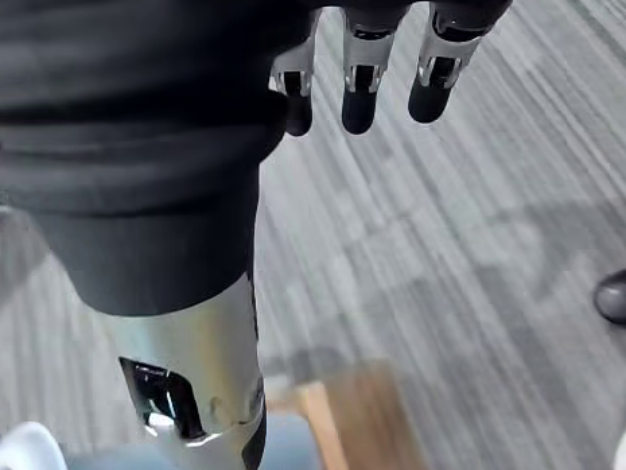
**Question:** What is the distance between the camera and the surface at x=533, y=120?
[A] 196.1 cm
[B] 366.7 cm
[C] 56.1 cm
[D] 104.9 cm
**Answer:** C

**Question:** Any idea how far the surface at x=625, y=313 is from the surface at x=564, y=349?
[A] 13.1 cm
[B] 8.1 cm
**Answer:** B

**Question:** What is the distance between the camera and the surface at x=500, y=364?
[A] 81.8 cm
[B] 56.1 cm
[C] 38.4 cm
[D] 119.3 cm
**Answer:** B

